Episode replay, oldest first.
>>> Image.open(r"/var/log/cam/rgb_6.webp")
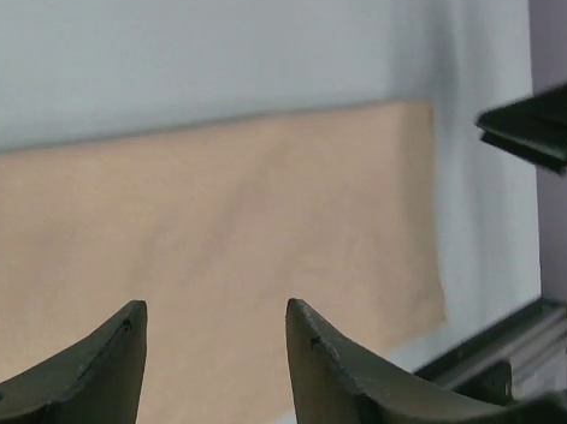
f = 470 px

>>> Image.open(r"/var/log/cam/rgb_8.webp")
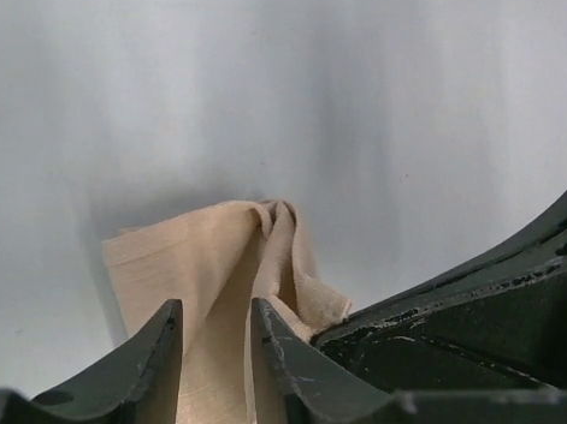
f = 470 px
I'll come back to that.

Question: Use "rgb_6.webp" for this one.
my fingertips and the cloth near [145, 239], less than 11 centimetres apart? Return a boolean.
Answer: False

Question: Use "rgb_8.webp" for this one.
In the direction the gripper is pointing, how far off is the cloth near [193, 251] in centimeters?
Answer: 5 centimetres

